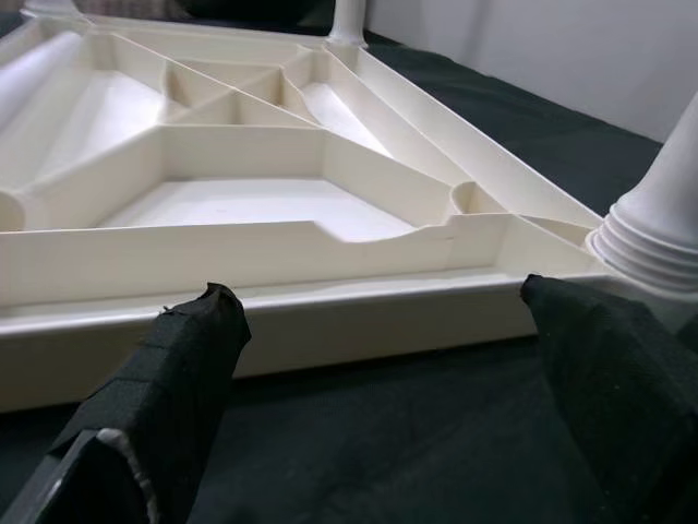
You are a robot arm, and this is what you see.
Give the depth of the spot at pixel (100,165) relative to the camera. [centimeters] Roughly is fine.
~20 centimeters
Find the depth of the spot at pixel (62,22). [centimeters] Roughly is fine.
~38 centimeters
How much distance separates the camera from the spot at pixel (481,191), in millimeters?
~235 millimeters
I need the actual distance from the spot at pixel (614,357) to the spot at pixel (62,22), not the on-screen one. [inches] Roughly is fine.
~19 inches
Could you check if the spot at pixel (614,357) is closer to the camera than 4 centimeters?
No
